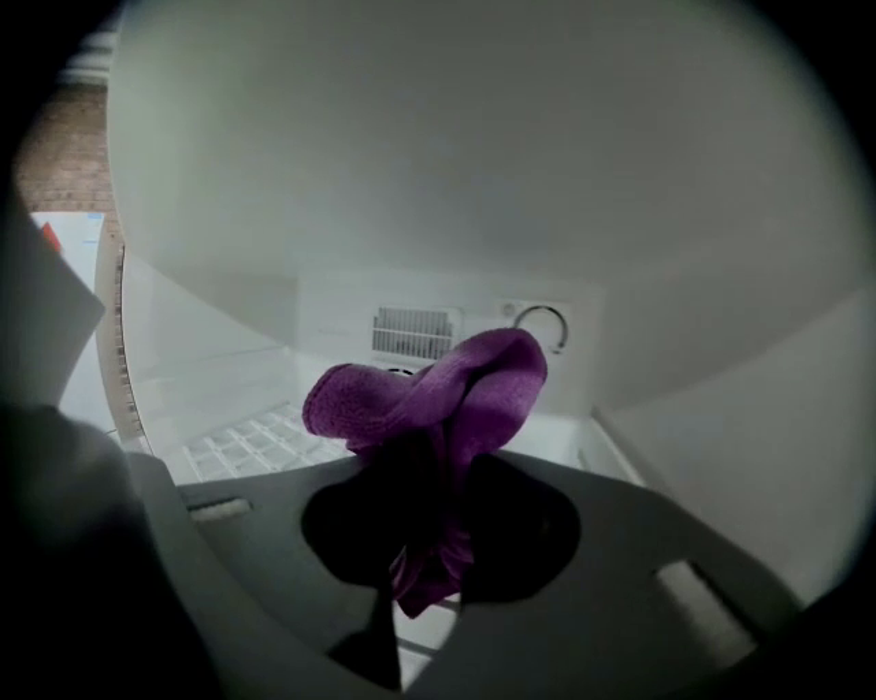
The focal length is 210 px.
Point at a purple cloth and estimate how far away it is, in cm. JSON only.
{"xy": [418, 406], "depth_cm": 8.2}
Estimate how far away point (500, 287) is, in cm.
15.2
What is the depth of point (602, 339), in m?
0.132
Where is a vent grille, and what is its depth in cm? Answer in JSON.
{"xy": [418, 334], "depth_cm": 18.0}
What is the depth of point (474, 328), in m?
0.165
